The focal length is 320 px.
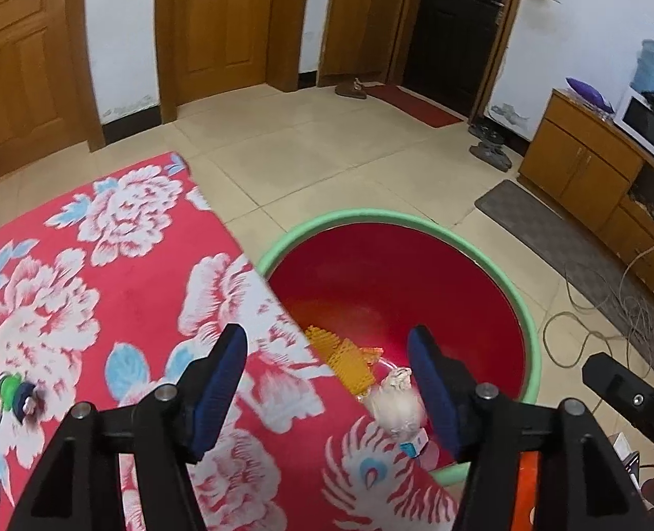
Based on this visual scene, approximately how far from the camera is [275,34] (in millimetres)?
1714

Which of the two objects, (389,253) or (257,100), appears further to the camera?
(257,100)

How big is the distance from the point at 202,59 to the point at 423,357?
2.130 m

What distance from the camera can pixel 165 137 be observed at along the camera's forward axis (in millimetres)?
1391

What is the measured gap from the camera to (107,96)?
1.141 metres

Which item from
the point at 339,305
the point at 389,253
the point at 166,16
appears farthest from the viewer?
the point at 166,16

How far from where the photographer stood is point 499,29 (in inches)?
57.21

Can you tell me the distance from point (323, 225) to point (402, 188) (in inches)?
43.51

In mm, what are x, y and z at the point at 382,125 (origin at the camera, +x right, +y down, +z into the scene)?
(327, -828, 1722)

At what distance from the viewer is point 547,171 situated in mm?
1315

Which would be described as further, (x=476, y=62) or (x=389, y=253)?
(x=476, y=62)

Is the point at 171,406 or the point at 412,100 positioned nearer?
the point at 171,406

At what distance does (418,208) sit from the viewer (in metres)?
1.215

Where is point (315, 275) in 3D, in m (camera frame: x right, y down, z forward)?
(-0.011, 0.010, 0.313)

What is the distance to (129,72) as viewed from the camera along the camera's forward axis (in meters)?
1.141

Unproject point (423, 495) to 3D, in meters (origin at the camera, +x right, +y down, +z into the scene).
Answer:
(0.052, 0.127, 0.133)

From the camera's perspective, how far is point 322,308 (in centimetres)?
37.1

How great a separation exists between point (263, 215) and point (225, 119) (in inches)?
34.44

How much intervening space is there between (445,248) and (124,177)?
344 millimetres

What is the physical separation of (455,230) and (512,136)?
4.324 ft

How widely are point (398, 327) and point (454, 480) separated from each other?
26.7cm

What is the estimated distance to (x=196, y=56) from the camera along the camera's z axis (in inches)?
59.73

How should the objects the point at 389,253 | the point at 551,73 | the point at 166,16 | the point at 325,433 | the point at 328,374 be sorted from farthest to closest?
the point at 551,73, the point at 166,16, the point at 389,253, the point at 328,374, the point at 325,433
